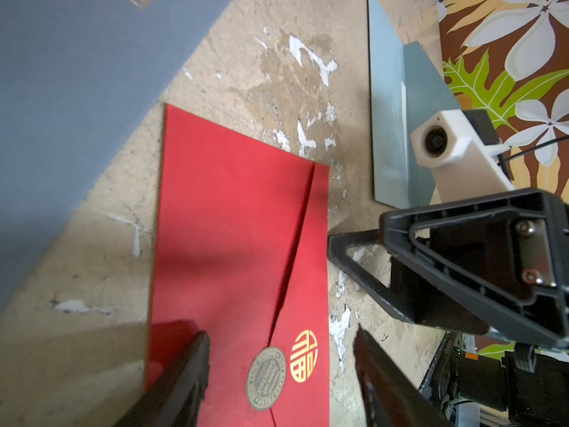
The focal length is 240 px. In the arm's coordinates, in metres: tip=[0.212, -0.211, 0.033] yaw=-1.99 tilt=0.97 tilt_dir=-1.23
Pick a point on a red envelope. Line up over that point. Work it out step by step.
Red envelope: pixel (240, 283)
Where the gripper would land: (246, 329)
Gap right in the image ~ -0.004 m
Gap up in the image ~ 0.020 m
Image right, in the arm's axes = (cos(yaw), sin(yaw)) = (cos(-1.99), sin(-1.99)) = (-0.407, -0.913)
Image up, in the arm's axes = (-sin(yaw), cos(yaw)) = (0.913, -0.407)
Move = gap right * image right + gap up * image up = -0.004 * (-0.407, -0.913) + 0.020 * (0.913, -0.407) = (0.020, -0.004) m
Target = tip + move = (0.212, -0.211) + (0.020, -0.004) = (0.232, -0.215) m
Distance to move = sqrt(0.020**2 + (-0.004)**2) = 0.02040 m
Lined up already (within 0.02 m)? 0.02040 >= 0.02, so no
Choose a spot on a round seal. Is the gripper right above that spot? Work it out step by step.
Round seal: pixel (267, 377)
Where the gripper would land: (246, 329)
Gap right in the image ~ 0.013 m
Gap up in the image ~ -0.024 m
Image right, in the arm's axes = (cos(yaw), sin(yaw)) = (cos(-1.99), sin(-1.99)) = (-0.407, -0.913)
Image up, in the arm's axes = (-sin(yaw), cos(yaw)) = (0.913, -0.407)
Move = gap right * image right + gap up * image up = 0.013 * (-0.407, -0.913) + (-0.024) * (0.913, -0.407) = (-0.027, -0.002) m
Target = tip + move = (0.212, -0.211) + (-0.027, -0.002) = (0.185, -0.213) m
Distance to move = sqrt((-0.027)**2 + (-0.002)**2) = 0.027 m
Lined up (within 0.02 m)? 0.027 >= 0.02, so no
